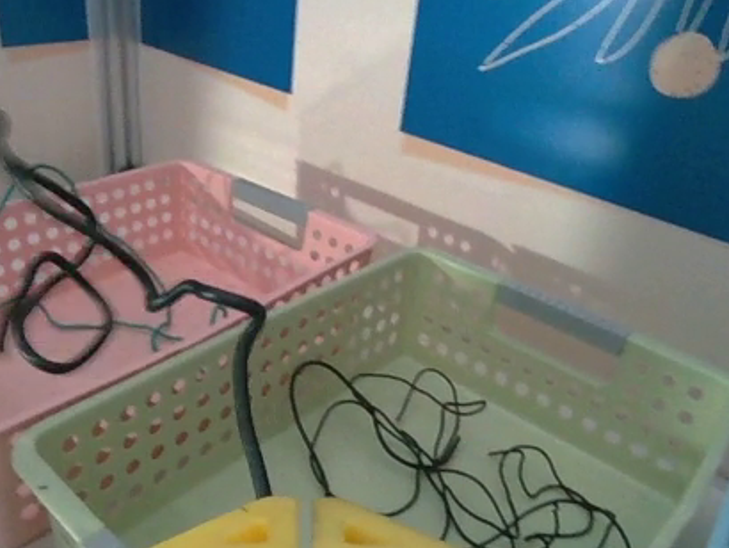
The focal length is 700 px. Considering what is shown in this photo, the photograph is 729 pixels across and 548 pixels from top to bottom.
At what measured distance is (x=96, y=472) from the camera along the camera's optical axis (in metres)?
0.30

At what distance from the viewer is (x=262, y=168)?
670mm

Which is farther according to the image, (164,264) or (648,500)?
(164,264)

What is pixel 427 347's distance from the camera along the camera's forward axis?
1.539ft

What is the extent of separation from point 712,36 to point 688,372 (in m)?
0.18

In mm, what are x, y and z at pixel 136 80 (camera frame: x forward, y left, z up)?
(774, 260, 219)

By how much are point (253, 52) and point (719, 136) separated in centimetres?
39.7

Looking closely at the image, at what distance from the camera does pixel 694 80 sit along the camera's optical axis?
1.316 ft

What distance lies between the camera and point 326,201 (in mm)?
623

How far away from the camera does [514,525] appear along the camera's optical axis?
36.4 centimetres

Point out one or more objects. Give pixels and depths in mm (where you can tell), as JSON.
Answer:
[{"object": "black cable", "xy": [248, 392]}, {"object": "green basket", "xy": [178, 445], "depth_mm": 342}]

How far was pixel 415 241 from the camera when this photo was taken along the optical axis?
22.32 inches

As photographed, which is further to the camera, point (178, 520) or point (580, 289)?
point (580, 289)

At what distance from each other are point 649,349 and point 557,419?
7.2 cm

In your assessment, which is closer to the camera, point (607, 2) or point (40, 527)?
point (40, 527)

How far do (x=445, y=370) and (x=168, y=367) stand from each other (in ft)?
0.68

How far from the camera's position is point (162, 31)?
719 millimetres

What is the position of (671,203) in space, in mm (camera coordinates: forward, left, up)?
(429, -179, 41)
